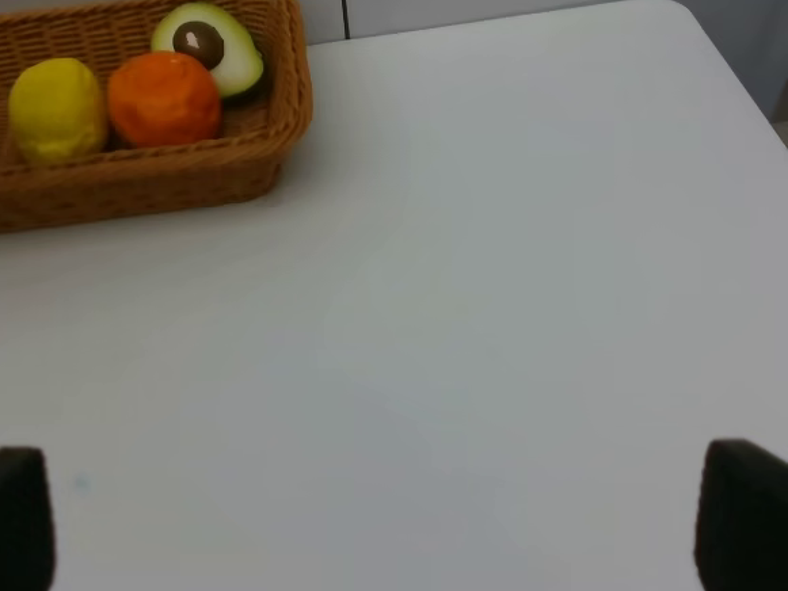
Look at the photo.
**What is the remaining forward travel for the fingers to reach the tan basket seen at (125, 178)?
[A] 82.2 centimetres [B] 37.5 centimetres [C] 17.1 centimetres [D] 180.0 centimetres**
B

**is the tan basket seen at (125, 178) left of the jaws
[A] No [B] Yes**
B

